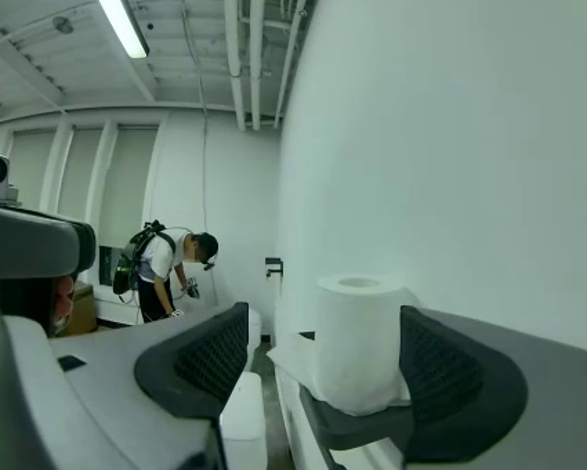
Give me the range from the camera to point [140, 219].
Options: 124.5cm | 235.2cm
235.2cm
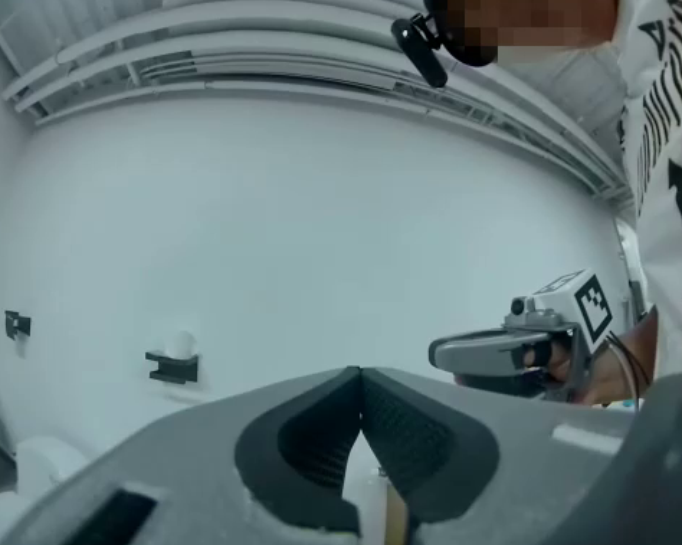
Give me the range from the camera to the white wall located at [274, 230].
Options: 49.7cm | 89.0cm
89.0cm
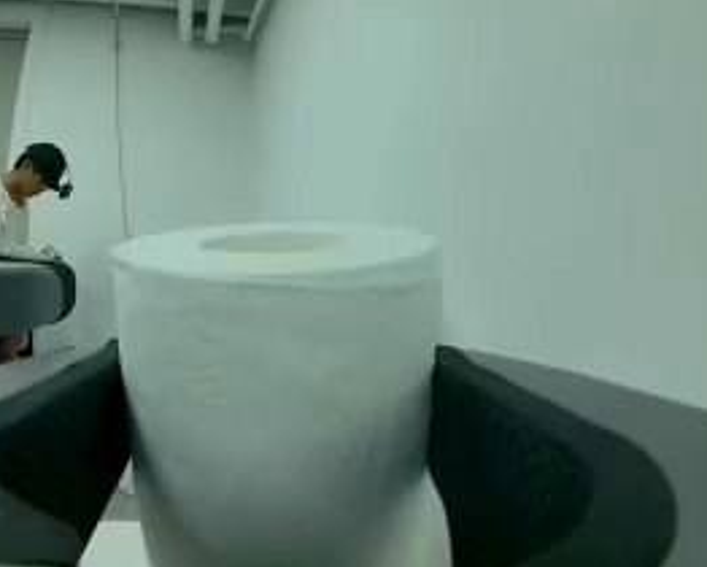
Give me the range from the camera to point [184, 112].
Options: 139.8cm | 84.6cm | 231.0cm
231.0cm
